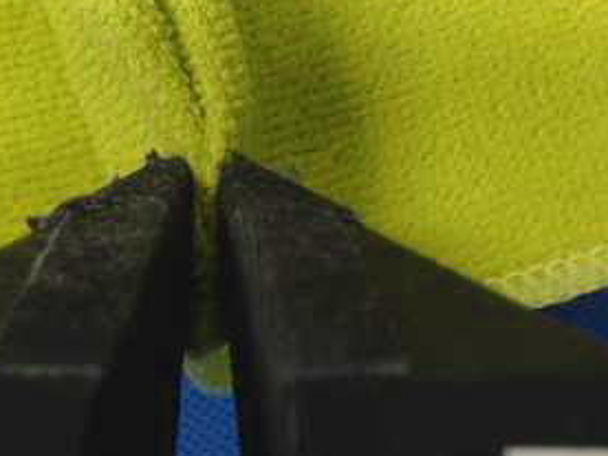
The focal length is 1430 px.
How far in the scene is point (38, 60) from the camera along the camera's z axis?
0.601 feet

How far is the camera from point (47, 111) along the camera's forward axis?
0.18 m

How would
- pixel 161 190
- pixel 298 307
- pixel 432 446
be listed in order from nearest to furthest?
pixel 432 446 → pixel 298 307 → pixel 161 190

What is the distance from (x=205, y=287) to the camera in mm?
149

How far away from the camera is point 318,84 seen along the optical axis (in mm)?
183

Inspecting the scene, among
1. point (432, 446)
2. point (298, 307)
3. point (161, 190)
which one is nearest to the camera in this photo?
point (432, 446)

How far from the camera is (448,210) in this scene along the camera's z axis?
7.22 inches

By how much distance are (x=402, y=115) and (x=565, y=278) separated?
0.095ft

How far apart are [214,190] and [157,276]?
1.15 inches

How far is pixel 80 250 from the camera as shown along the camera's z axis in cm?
11.5

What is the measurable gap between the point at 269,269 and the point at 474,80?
0.08 metres

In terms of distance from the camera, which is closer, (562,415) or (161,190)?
(562,415)

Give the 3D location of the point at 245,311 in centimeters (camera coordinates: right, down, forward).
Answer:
(-0.5, 0.7, 11.8)

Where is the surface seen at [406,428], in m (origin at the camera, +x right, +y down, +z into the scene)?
(0.006, 0.011, 0.082)

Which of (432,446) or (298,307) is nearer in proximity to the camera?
(432,446)

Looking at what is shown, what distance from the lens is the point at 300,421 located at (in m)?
0.09

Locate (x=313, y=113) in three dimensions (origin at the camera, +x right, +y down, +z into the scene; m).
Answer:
(0.001, -0.015, 0.182)

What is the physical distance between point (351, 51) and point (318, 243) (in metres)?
0.07

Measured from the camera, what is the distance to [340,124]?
0.600ft

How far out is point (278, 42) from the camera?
18.3cm

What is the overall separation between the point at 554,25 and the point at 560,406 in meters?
0.11
